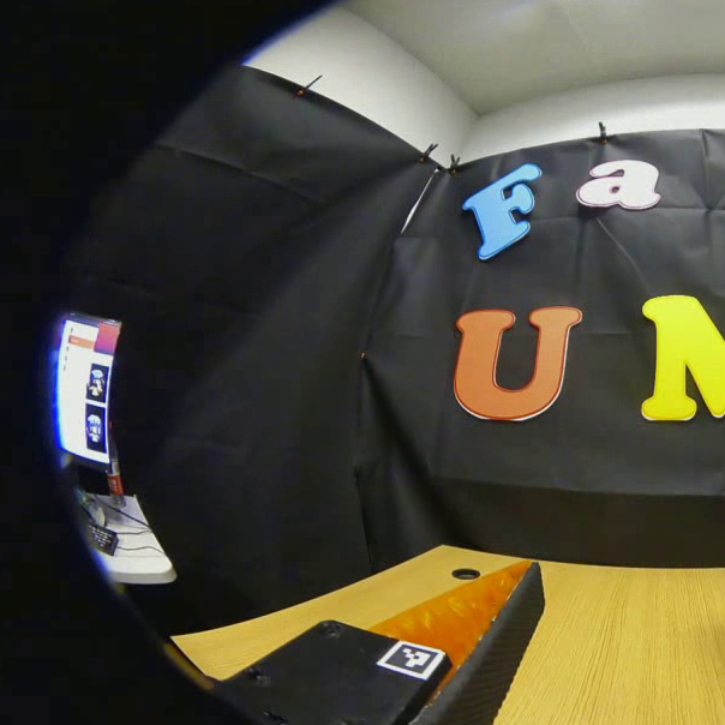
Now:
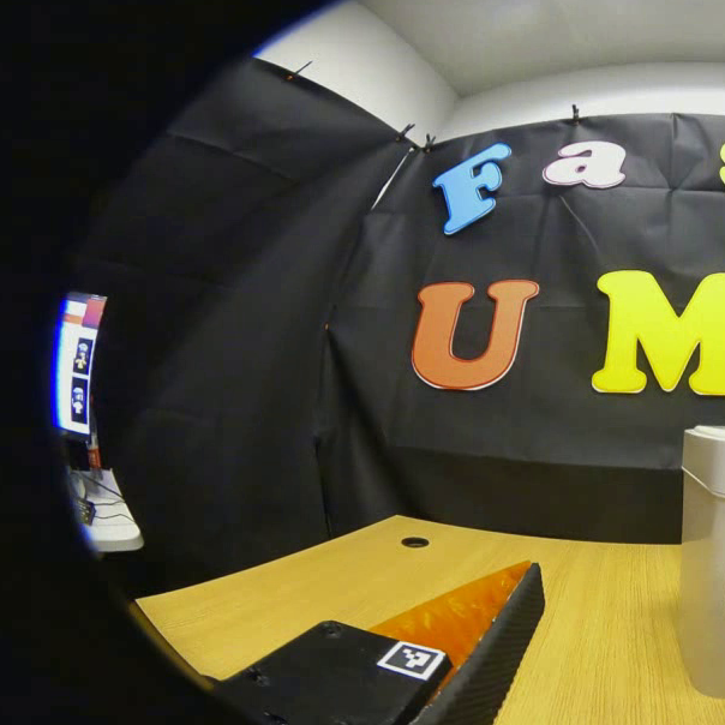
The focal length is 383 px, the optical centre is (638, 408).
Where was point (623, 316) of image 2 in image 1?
[670, 342]
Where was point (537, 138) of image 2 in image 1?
[566, 158]
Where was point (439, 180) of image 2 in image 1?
[469, 202]
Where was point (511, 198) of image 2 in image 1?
[546, 221]
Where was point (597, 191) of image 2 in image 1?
[633, 212]
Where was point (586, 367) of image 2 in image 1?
[634, 395]
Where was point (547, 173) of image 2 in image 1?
[581, 194]
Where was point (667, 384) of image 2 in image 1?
[718, 411]
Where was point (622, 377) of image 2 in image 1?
[672, 405]
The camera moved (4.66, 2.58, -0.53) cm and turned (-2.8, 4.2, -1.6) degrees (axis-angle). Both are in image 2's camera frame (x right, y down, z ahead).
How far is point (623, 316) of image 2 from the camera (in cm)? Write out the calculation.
Same point in image 1: (670, 342)
Lens distortion: too large to triangulate
Depth: about 77.9 cm
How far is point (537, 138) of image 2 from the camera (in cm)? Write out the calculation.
Same point in image 1: (566, 158)
Lens distortion: too large to triangulate
Depth: about 80.0 cm
